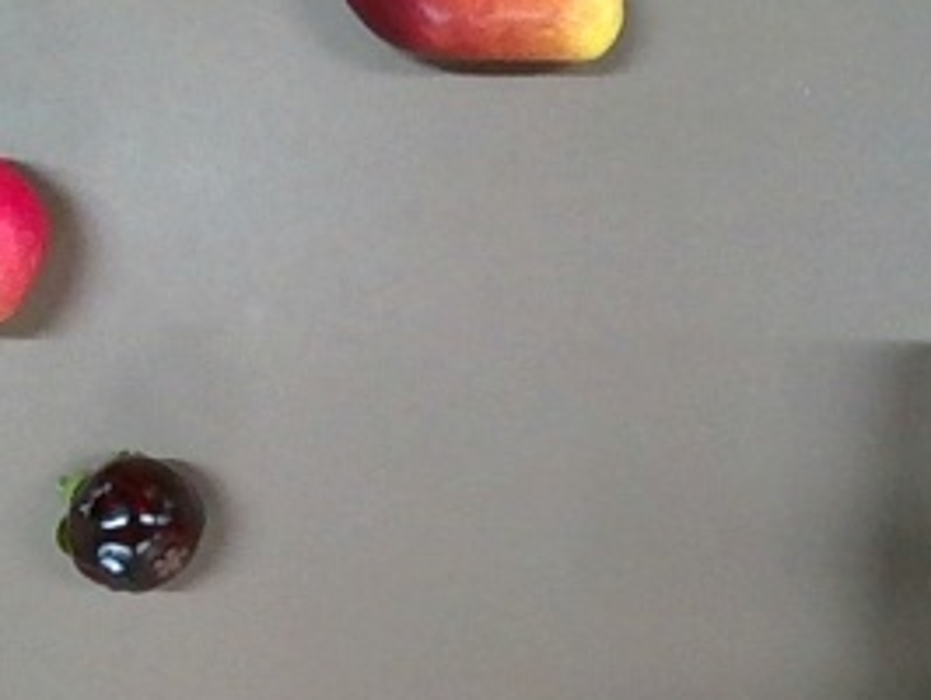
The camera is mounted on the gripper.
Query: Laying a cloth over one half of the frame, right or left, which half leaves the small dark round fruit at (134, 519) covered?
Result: left
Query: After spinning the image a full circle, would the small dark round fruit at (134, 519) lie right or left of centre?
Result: left
